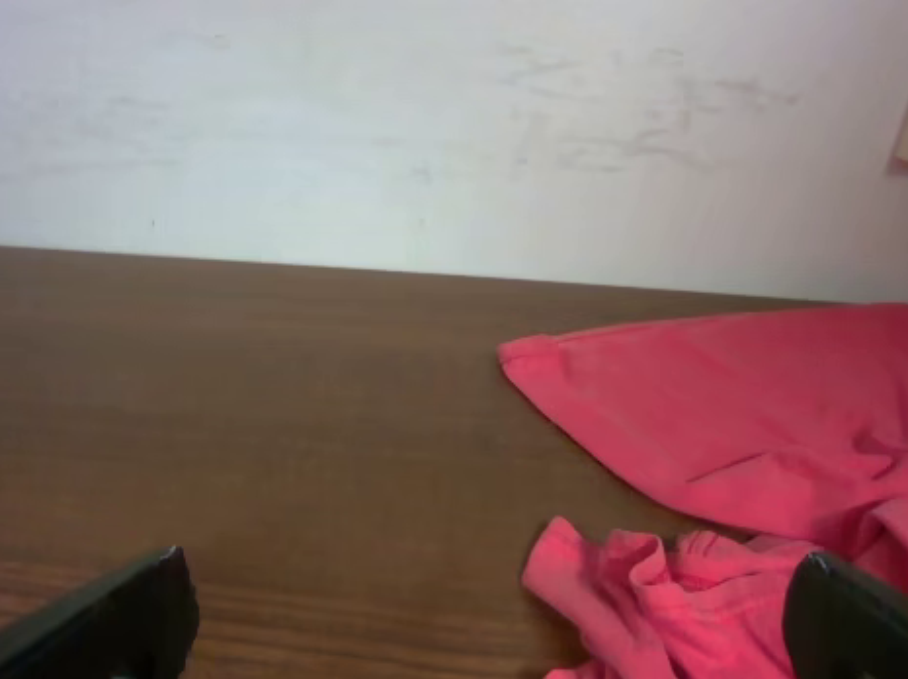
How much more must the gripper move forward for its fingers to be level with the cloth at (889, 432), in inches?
11.7
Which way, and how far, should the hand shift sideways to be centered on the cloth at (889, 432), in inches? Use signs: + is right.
+10.6
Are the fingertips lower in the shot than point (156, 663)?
no
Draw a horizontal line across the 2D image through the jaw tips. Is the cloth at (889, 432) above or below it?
above
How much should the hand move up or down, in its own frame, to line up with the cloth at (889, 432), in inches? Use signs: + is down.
+6.2
